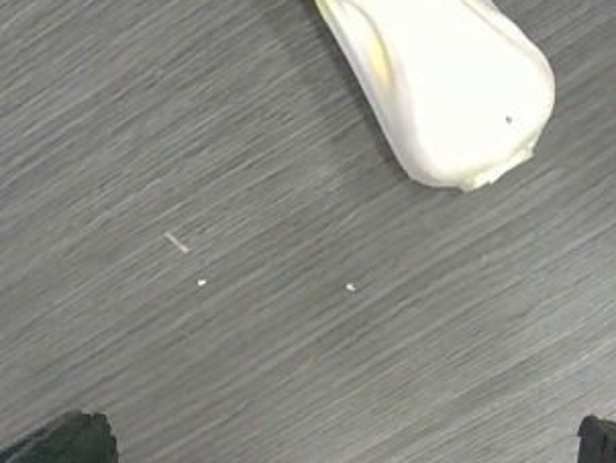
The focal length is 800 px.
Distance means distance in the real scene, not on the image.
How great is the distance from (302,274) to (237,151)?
51 mm

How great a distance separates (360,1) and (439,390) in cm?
13.4

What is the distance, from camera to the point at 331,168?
0.974 feet

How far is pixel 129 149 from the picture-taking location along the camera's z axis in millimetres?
310

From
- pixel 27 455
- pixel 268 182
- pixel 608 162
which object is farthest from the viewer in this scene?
pixel 268 182

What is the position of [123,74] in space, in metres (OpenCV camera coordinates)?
(-0.068, -0.057, 0.313)

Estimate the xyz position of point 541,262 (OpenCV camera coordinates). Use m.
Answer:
(0.083, 0.011, 0.281)

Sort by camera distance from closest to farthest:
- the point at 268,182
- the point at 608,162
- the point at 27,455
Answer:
the point at 27,455, the point at 608,162, the point at 268,182

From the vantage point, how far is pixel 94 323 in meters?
0.308

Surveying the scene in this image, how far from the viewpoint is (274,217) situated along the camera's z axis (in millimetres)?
299

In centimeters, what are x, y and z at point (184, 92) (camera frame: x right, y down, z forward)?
(-4.5, -5.0, 30.8)

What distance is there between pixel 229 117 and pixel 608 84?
136mm

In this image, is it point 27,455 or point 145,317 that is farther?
point 145,317

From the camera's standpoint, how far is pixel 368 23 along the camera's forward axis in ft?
0.825

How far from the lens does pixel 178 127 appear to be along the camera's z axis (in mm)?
308

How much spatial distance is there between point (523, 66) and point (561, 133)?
0.057m

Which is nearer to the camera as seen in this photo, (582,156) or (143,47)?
(582,156)

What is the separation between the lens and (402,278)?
11.40 inches

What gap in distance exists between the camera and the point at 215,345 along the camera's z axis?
0.299 metres

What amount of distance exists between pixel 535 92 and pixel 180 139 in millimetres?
134

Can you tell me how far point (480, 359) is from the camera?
0.282 m

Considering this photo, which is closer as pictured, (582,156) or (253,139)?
(582,156)

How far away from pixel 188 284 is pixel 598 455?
19.7cm
